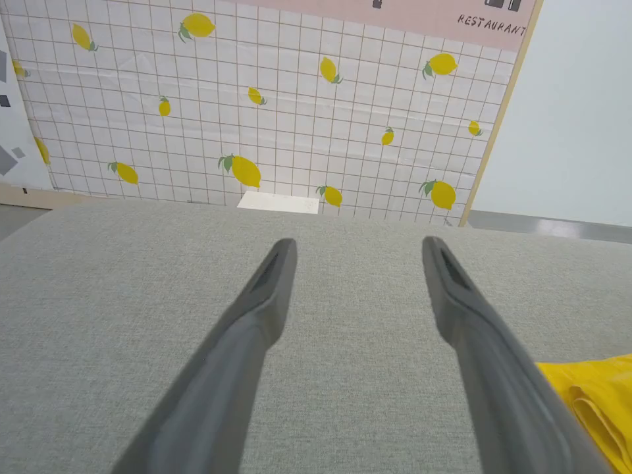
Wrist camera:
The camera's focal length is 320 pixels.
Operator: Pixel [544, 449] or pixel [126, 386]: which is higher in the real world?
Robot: pixel [544, 449]
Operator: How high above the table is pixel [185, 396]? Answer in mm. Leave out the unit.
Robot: 156
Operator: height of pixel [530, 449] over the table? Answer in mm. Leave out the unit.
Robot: 162
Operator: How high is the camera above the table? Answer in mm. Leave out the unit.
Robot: 217
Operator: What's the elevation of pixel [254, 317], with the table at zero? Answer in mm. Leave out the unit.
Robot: 154
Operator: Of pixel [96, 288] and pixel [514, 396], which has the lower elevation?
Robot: pixel [96, 288]
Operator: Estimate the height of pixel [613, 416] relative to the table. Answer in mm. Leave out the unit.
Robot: 22
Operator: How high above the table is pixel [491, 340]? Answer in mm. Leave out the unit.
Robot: 163
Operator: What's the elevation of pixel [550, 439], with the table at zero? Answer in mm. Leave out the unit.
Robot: 164
